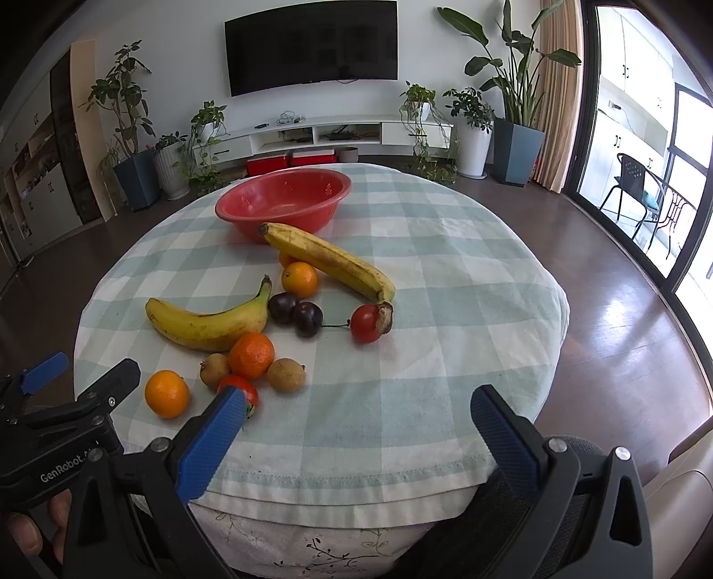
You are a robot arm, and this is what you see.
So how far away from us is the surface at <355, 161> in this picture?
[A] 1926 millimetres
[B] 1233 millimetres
A
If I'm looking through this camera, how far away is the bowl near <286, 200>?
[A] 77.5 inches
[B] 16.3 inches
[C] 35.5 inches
B
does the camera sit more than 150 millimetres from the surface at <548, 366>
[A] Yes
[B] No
A
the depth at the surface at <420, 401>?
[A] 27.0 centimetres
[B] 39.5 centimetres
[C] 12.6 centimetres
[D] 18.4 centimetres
D
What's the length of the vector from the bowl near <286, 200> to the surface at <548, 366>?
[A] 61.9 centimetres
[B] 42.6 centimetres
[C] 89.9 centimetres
B
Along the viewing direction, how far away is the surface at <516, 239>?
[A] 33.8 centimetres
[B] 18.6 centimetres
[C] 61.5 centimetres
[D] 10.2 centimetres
A
